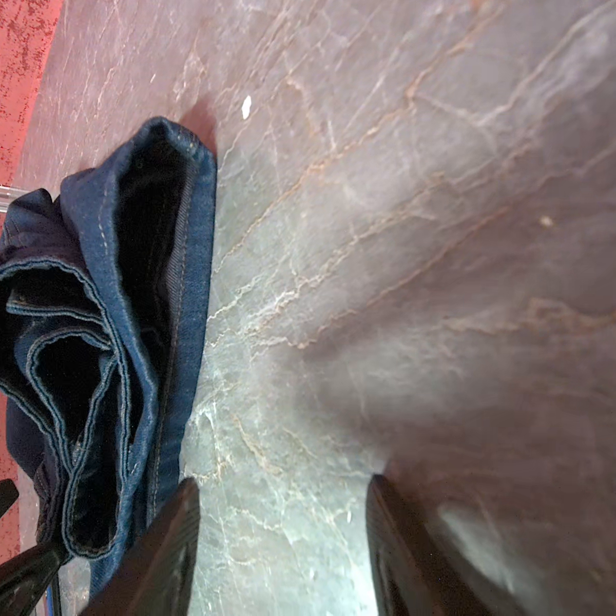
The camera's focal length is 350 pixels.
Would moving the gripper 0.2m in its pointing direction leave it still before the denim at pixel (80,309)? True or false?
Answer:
False.
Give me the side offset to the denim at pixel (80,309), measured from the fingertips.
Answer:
Left by 9.2cm.
